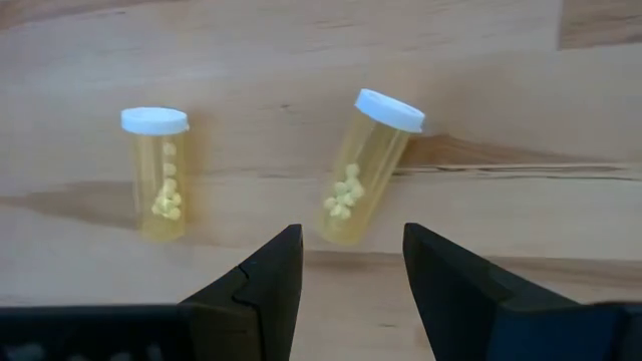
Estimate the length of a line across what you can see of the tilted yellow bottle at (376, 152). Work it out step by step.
True size ≈ 7.3 cm
Endpoints: (346, 243), (394, 98)
Apparent size = √((394 - 346)² + (243 - 98)²) = 153 px
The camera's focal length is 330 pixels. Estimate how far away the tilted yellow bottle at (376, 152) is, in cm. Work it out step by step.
Depth = focal length · true size / apparent size = 330 · 7.3 / 153 = 15.7 cm
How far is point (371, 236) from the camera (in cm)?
15.9
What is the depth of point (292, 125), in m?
0.150
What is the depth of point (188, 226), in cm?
17.9
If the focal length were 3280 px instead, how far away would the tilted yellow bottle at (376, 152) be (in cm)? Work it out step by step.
Depth = focal length · true size / apparent size = 3280 · 7.3 / 153 = 156.5 cm
